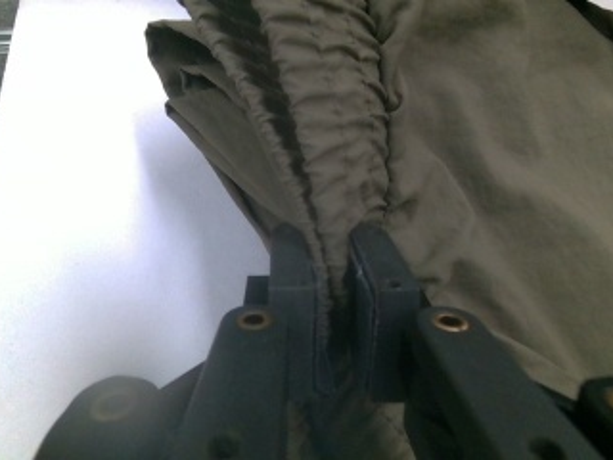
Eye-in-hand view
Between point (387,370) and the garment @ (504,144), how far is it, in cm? 14.3 centimeters
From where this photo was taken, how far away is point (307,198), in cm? 10.0 centimeters
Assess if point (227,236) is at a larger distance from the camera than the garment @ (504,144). No
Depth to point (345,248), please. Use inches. 3.9 inches
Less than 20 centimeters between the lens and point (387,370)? Yes
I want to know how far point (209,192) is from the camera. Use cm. 15.8 centimeters
